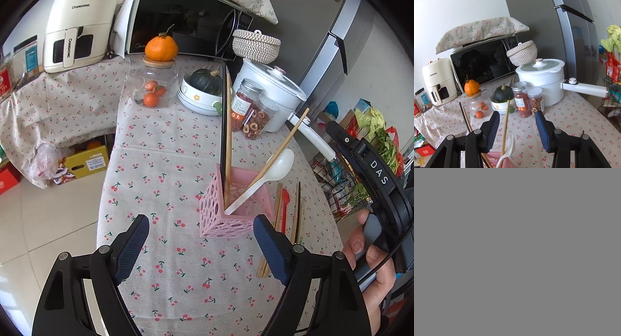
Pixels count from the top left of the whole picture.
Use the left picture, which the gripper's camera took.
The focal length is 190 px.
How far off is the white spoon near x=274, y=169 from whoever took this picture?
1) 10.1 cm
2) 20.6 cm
2
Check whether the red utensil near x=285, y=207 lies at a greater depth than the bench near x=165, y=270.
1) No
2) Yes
2
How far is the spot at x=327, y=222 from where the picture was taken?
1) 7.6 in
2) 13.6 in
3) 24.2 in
2
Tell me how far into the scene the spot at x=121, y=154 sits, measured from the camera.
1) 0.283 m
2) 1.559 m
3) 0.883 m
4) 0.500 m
1
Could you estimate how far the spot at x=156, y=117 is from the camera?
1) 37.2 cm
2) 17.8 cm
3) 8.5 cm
1
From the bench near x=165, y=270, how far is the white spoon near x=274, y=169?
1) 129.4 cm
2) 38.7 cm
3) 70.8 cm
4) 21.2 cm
4
